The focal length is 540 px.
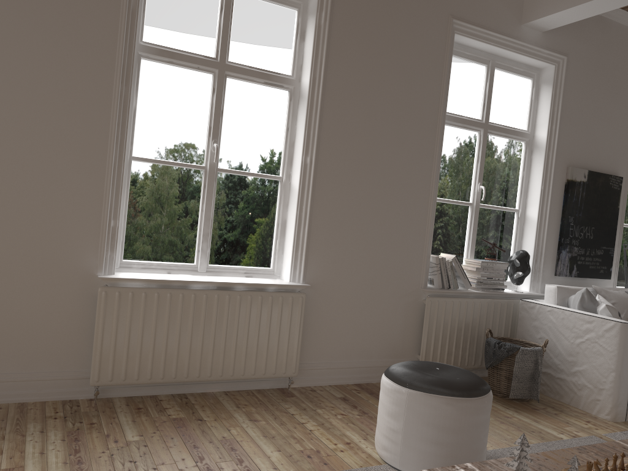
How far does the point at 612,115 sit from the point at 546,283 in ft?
5.26

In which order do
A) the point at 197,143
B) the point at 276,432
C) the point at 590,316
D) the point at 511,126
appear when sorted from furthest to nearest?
the point at 511,126 → the point at 590,316 → the point at 197,143 → the point at 276,432

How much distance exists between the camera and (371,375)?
3.75 metres

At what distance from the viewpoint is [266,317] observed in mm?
3294

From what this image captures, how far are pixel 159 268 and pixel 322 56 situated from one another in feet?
5.42

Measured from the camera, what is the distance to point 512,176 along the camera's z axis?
14.8 feet

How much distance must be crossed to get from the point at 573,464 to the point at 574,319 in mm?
2263

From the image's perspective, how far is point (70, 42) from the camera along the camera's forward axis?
2.77 meters

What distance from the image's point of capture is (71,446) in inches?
92.3

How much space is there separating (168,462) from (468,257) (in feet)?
9.37

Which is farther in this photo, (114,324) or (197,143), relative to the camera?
(197,143)

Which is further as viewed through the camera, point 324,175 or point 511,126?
point 511,126

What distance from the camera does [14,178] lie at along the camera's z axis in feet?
8.88

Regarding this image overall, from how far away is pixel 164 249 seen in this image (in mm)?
3270

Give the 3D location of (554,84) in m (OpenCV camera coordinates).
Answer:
(1.95, -1.22, 4.41)

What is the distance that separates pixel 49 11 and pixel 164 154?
36.3 inches

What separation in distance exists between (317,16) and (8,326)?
2.51 m

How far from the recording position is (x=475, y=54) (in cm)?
420

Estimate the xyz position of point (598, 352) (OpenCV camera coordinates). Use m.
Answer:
(1.86, 0.76, 3.54)

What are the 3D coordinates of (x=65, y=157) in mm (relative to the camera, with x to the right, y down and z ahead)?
(-1281, -403, 2802)

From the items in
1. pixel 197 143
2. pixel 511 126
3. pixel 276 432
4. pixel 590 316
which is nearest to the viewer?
pixel 276 432

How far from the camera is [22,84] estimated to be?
269 cm

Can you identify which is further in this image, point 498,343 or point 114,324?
point 498,343
